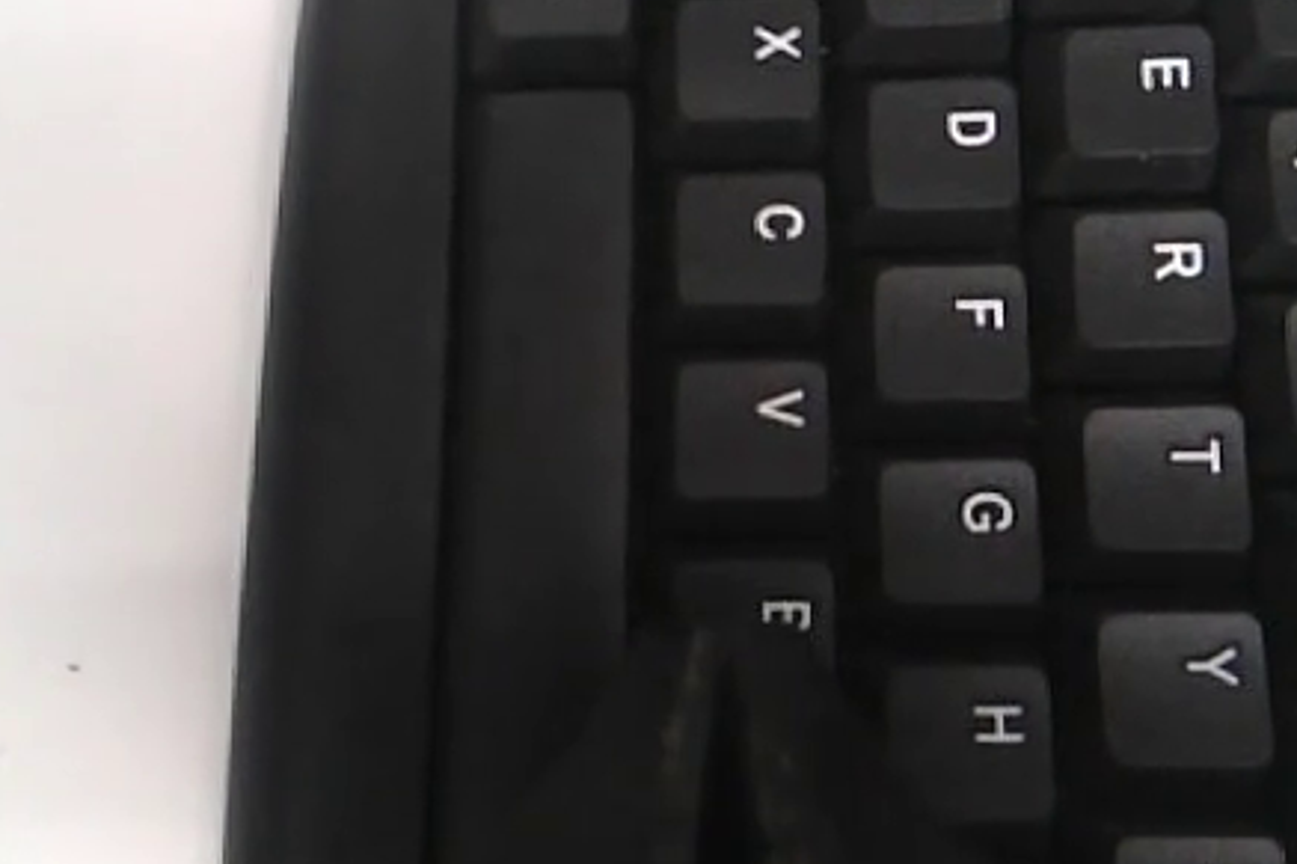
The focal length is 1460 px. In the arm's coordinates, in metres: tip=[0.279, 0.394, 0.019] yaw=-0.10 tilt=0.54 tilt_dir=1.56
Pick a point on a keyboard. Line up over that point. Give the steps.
Keyboard: at (1007, 221)
Where the gripper would land: (724, 799)
Gap right in the picture ≈ 0.027 m
Gap up in the picture ≈ 0.054 m
Picture right, in the arm's axes = (cos(yaw), sin(yaw)) = (cos(-0.10), sin(-0.10)) = (0.995, -0.100)
Picture up, in the arm's axes = (-sin(yaw), cos(yaw)) = (0.100, 0.995)
Move = gap right * picture right + gap up * picture up = 0.027 * (0.995, -0.100) + 0.054 * (0.100, 0.995) = (0.032, 0.051) m
New position = tip + move = (0.279, 0.394) + (0.032, 0.051) = (0.311, 0.445) m
Distance to move = sqrt(0.032^2 + 0.051^2) = 0.060 m
Lined up before moving (within 0.02 m)? 0.060 >= 0.02, so no
